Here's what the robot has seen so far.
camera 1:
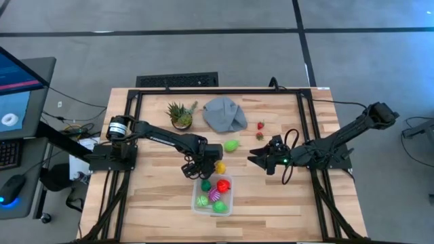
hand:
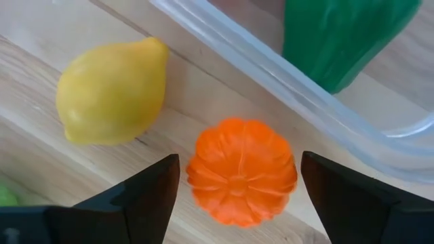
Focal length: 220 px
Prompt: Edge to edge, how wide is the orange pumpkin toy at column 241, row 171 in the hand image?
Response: I'd estimate 47 mm.

